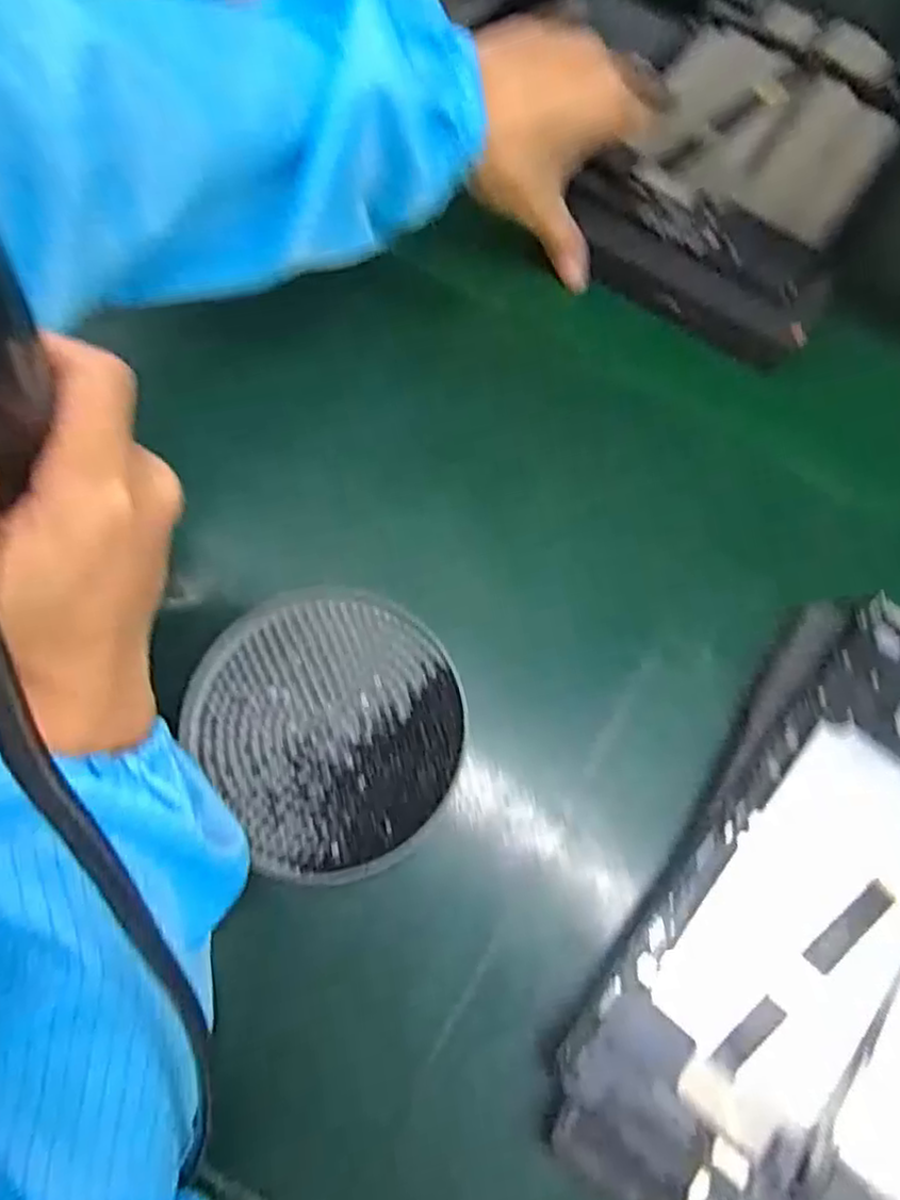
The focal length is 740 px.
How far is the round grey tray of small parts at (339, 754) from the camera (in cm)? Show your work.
Edge pixels: (321, 589), (321, 883)
Real span ≈ 12.7 cm
Span in the image = 883 − 589 = 294 px
Distance = focal length × real span / span in the image = 740 × 12.7 / 294 = 32.0 cm
